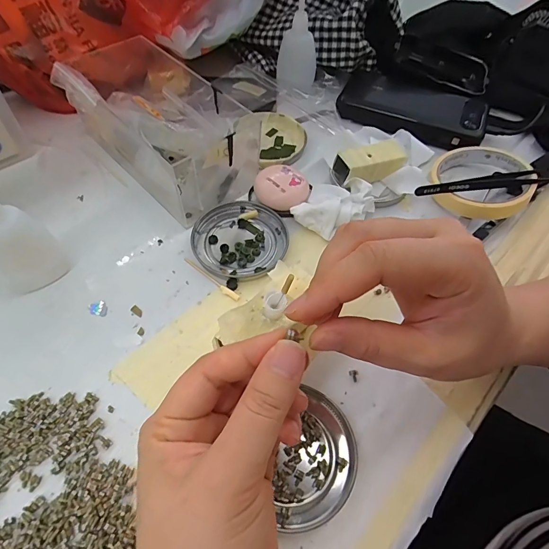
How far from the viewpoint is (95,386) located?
24.6 cm

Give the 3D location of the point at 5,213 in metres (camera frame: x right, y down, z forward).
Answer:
(-0.175, -0.040, 0.241)

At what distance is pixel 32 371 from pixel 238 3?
398mm

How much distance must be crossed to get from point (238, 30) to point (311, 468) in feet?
1.422

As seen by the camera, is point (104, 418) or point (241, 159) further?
point (241, 159)

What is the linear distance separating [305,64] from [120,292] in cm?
32.2

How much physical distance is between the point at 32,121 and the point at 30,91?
0.095 ft

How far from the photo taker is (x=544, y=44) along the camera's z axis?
0.417 m

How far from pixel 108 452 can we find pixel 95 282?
12.7cm

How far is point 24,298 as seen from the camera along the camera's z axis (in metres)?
0.277

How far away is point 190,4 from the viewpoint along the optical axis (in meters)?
0.356

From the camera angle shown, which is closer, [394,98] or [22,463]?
[22,463]

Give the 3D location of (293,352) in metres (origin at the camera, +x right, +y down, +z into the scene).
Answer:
(0.008, 0.032, 0.155)

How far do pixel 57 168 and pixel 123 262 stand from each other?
13.9cm

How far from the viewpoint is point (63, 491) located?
0.209 m

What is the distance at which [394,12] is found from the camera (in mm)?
427

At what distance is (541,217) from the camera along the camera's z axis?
1.116ft

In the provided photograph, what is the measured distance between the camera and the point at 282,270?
10.43 inches

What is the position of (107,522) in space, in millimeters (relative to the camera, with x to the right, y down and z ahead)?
(-91, 136, 202)

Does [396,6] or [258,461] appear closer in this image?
[258,461]

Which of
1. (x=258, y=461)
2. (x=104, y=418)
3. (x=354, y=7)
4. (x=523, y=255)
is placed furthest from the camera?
(x=354, y=7)

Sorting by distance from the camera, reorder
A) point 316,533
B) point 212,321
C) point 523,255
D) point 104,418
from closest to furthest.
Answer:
point 316,533 → point 104,418 → point 212,321 → point 523,255

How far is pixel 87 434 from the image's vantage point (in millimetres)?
228
